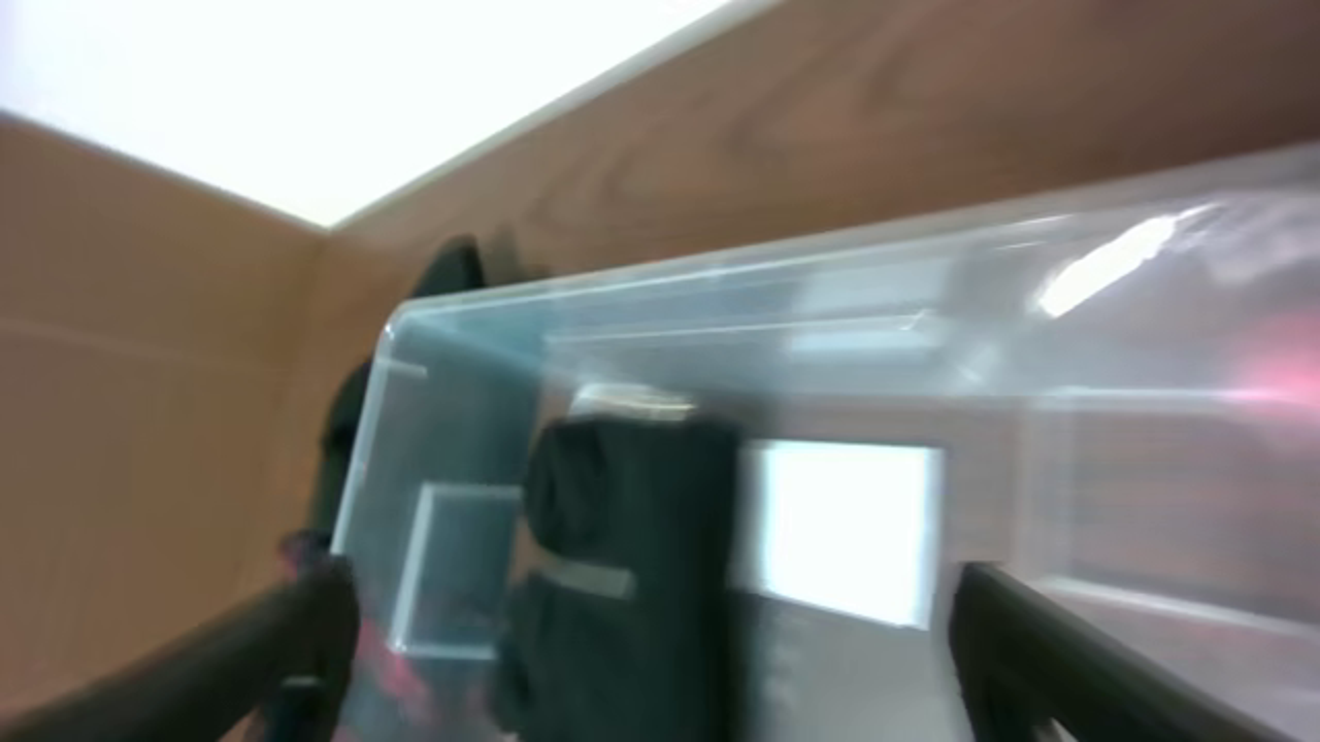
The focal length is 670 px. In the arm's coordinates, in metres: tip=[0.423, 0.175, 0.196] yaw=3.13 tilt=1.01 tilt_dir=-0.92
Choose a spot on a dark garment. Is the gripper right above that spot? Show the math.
Dark garment: at (611, 672)
Where the gripper would land: (1063, 595)
Gap right in the image ~ -0.168 m
Gap up in the image ~ -0.035 m
Image right, in the arm's axes = (cos(yaw), sin(yaw)) = (cos(3.13), sin(3.13)) = (-1.000, 0.012)
Image up, in the arm's axes = (-sin(yaw), cos(yaw)) = (-0.012, -1.000)
Move = gap right * image right + gap up * image up = -0.168 * (-1.000, 0.012) + (-0.035) * (-0.012, -1.000) = (0.168, 0.033) m
New position = tip + move = (0.423, 0.175) + (0.168, 0.033) = (0.591, 0.208) m
Length of the move = sqrt(0.168**2 + 0.033**2) = 0.171 m
Lined up (within 0.02 m)? 0.171 >= 0.02, so no
